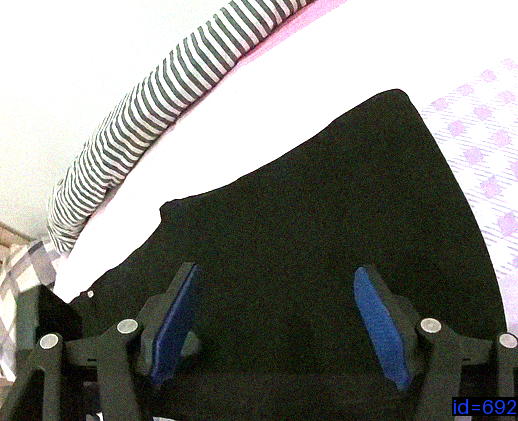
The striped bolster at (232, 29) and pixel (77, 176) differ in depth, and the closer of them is the striped bolster at (232, 29).
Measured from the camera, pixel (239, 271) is 220mm away.
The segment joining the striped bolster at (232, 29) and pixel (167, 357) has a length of 437mm.
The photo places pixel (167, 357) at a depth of 75mm.
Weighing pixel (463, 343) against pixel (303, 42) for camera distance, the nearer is pixel (463, 343).
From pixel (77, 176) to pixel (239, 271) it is 483mm.
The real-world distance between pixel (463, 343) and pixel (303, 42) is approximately 370mm.
